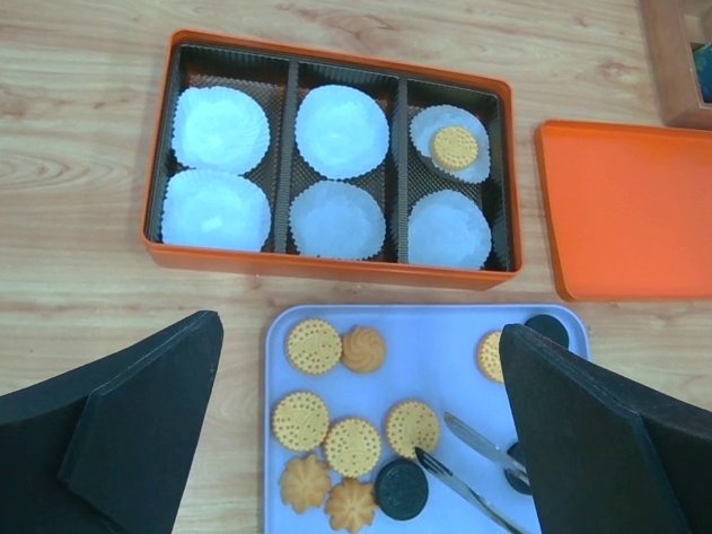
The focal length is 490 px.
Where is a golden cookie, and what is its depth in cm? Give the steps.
Location: (300, 412)
Opposite edges: (300, 392), (300, 451)
Span in pixels = 451 - 392 = 59 px
Actual span ≈ 4.6 cm
Depth = focal length · actual span / span in pixels = 490 · 4.6 / 59 = 38.2 cm
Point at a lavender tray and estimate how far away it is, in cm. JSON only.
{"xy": [433, 333], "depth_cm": 45.0}
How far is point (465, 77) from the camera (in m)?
0.474
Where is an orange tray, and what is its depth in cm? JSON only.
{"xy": [673, 226], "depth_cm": 54.4}
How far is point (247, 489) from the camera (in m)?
0.389
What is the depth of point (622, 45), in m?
0.598
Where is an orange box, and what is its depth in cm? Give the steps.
Location: (273, 70)
Opposite edges: (154, 145), (516, 193)
Span in pixels = √((516 - 154)² + (193 - 145)²) = 365 px
Actual span ≈ 32.4 cm
Depth = focal length · actual span / span in pixels = 490 · 32.4 / 365 = 43.5 cm
